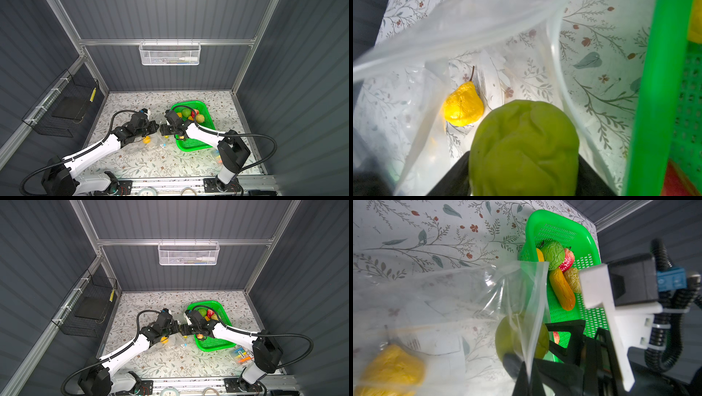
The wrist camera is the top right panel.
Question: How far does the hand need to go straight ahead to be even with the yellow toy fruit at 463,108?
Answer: About 10.1 cm

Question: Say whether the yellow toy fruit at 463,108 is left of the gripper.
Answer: Yep

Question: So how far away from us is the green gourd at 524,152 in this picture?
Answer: About 7.0 cm

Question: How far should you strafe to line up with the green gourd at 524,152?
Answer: 0.2 cm to the right

